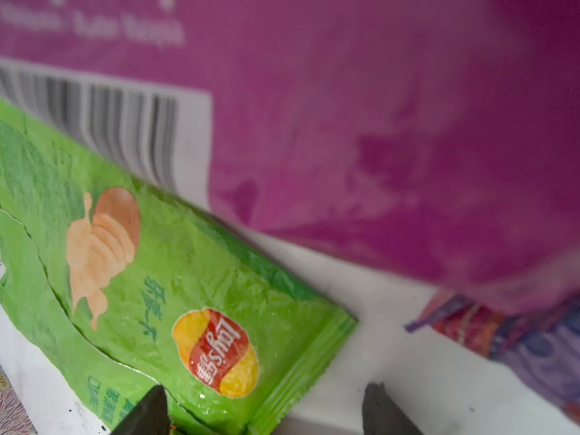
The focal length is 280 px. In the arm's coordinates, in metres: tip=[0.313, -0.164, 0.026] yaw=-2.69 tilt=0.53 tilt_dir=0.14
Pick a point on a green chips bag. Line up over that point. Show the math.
Green chips bag: at (146, 300)
Where the gripper would land: (277, 385)
Gap right in the image ≈ -0.054 m
Gap up in the image ≈ 0.023 m
Image right, in the arm's axes = (cos(yaw), sin(yaw)) = (cos(-2.69), sin(-2.69)) = (-0.900, -0.436)
Image up, in the arm's axes = (-sin(yaw), cos(yaw)) = (0.436, -0.900)
Move = gap right * image right + gap up * image up = -0.054 * (-0.900, -0.436) + 0.023 * (0.436, -0.900) = (0.059, 0.003) m
Goal = tip + move = (0.313, -0.164) + (0.059, 0.003) = (0.372, -0.161) m
Length of the move = sqrt(0.059^2 + 0.003^2) = 0.059 m
Lined up before moving (within 0.02 m)? 0.059 >= 0.02, so no
